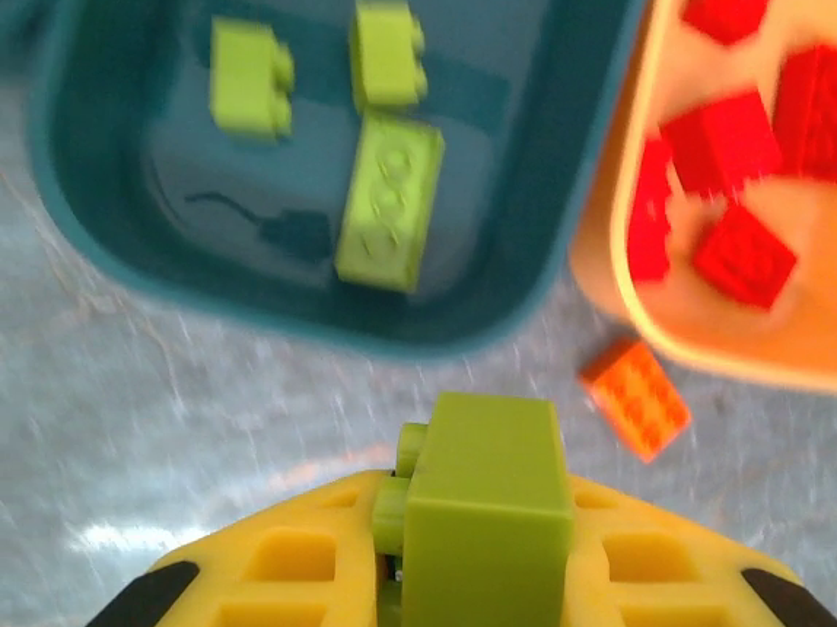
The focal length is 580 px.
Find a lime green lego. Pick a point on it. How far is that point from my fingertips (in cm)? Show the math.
Where the fingertips would meet: at (466, 503), depth ≈ 9.4 cm
Lime green lego: at (251, 67), depth ≈ 19.4 cm
Forward = object depth − fingertip depth = 19.4 − 9.4 = 10.0 cm
Right of the fingertips ≈ -7.2 cm
Down from the fingertips ≈ -11.1 cm
Distance = √(forward² + right² + down²) = √(10.0² + (-7.2)² + (-11.1)²) = 16.6 cm
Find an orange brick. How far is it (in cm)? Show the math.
Position in the image: (627, 384)
Opposite edges: (606, 353), (669, 443)
Span in pixels = √((669 − 606)² + (443 − 353)²) = 110 px
Physical span ≈ 5.2 cm
Distance from the camera = focal length × physical span / span in pixels = 580 × 5.2 / 110 = 27.4 cm
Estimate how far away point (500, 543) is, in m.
0.063
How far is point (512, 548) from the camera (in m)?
0.063
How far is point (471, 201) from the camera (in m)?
0.251
